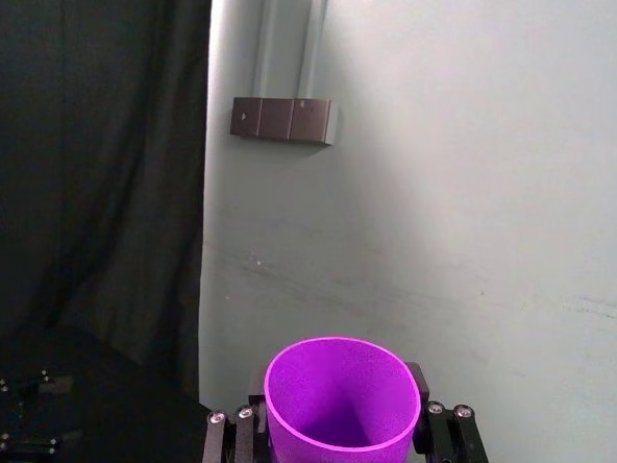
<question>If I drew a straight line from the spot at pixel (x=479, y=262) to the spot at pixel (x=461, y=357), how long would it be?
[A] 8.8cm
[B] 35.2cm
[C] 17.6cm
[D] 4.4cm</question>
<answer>C</answer>
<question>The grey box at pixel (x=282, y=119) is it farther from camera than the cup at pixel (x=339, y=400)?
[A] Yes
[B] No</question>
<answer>A</answer>
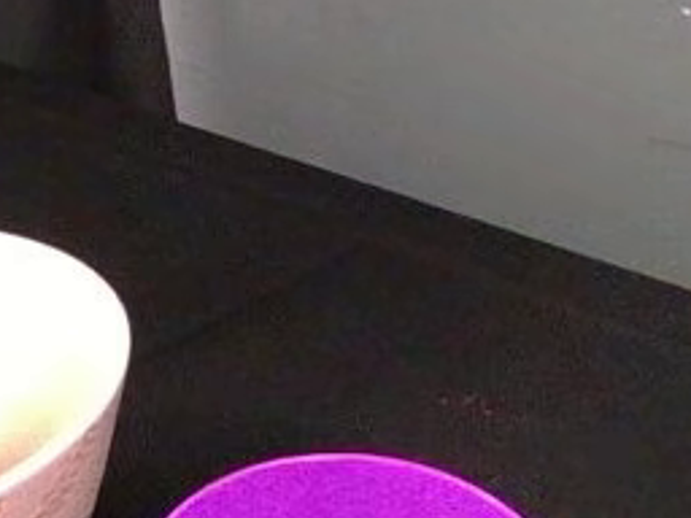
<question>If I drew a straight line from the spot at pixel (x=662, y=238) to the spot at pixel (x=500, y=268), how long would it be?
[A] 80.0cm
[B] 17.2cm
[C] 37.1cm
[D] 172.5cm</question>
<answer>C</answer>
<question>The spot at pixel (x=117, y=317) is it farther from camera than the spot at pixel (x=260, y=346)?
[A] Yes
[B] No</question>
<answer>B</answer>
